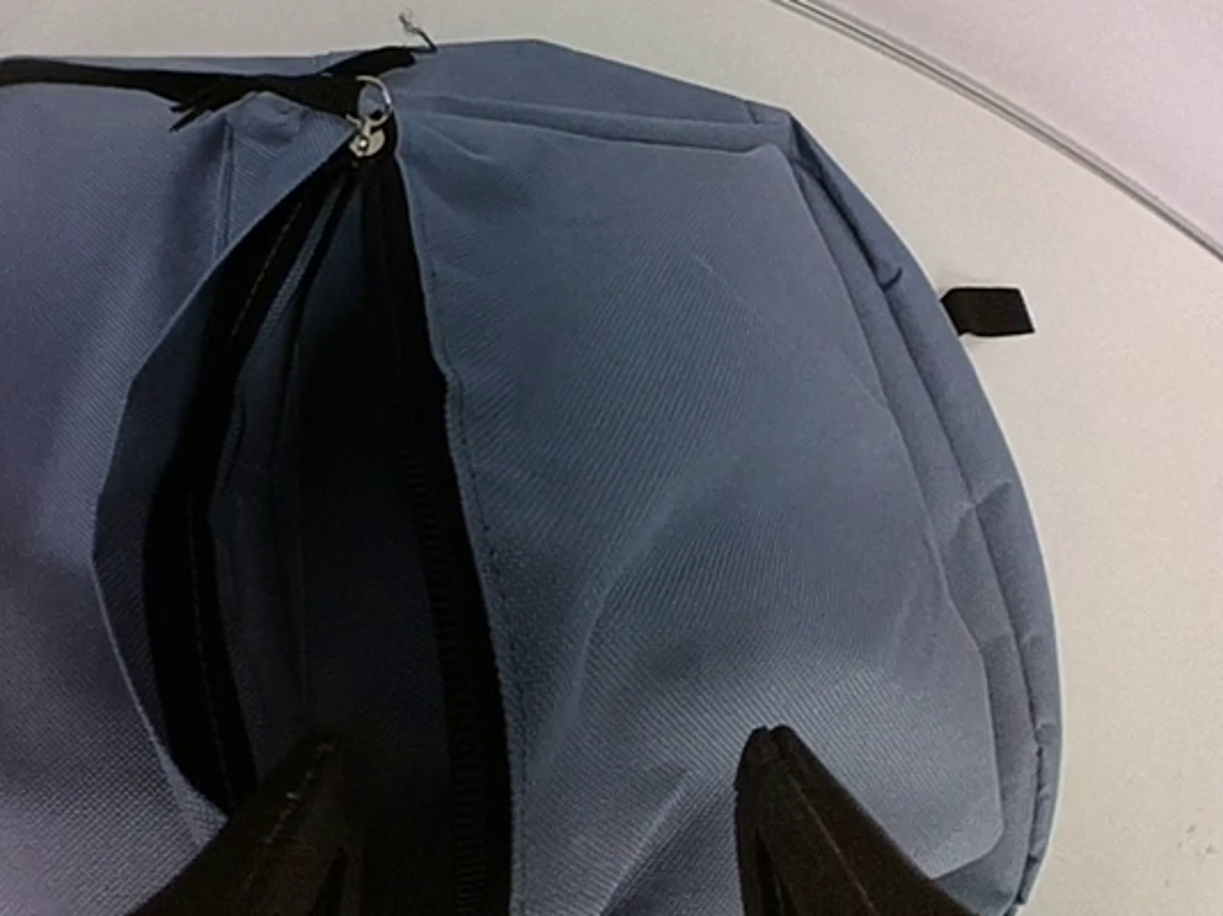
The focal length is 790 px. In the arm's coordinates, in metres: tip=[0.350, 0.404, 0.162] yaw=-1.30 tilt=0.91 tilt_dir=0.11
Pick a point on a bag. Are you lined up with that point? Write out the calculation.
Bag: pixel (381, 559)
Where the gripper would land if it went straight down: (465, 730)
Gap right in the picture ≈ -0.028 m
Gap up in the picture ≈ 0.039 m
Picture right, in the arm's axes = (cos(yaw), sin(yaw)) = (cos(-1.30), sin(-1.30)) = (0.267, -0.964)
Picture up, in the arm's axes = (-sin(yaw), cos(yaw)) = (0.964, 0.267)
Move = gap right · picture right + gap up · picture up = -0.028 · (0.267, -0.964) + 0.039 · (0.964, 0.267) = (0.030, 0.037) m
Goal = tip + move = (0.350, 0.404) + (0.030, 0.037) = (0.380, 0.441) m
Distance to move = √(0.030² + 0.037²) = 0.048 m
Lined up (within 0.02 m)? 0.048 ≥ 0.02, so no
